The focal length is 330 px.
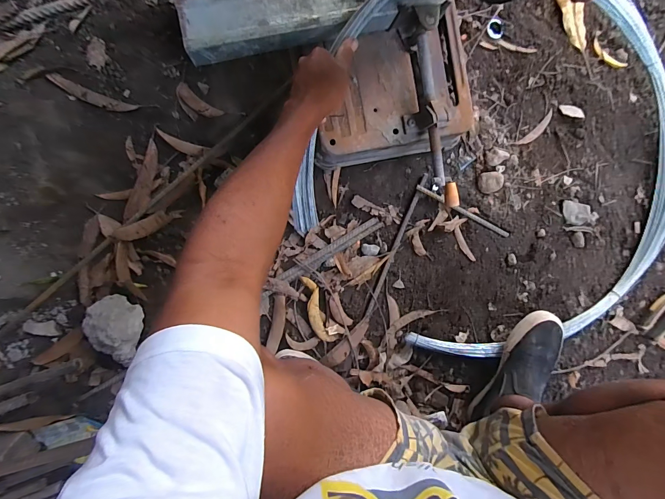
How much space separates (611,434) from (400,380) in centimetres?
34.1

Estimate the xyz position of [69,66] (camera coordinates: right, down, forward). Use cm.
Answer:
(-44.6, -31.2, 56.0)

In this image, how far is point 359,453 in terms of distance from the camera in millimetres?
332

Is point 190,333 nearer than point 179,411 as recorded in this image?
No

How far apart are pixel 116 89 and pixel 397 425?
27.23 inches

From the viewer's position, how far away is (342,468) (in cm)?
31.2

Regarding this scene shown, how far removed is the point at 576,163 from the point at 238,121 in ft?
2.126

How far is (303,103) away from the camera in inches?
15.48

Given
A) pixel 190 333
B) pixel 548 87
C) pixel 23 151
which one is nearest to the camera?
pixel 190 333

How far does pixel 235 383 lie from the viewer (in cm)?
21.6

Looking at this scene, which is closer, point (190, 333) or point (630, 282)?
point (190, 333)

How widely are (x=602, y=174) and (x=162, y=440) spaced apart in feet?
2.709

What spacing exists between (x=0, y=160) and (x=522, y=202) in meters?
0.909

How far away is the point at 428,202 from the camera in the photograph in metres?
0.632

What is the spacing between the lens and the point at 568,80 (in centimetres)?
63.3

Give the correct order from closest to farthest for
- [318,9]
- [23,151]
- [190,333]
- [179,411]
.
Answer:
[179,411] < [190,333] < [318,9] < [23,151]

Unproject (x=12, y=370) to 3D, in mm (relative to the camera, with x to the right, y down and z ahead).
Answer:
(-541, 205, 558)

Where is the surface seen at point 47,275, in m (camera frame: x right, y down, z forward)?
(-0.486, 0.044, 0.561)

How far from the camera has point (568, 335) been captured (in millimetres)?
640

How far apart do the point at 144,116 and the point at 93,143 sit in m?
0.098

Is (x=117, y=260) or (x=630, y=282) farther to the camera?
(x=630, y=282)

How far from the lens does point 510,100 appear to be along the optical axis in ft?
2.081

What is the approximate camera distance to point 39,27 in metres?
0.545
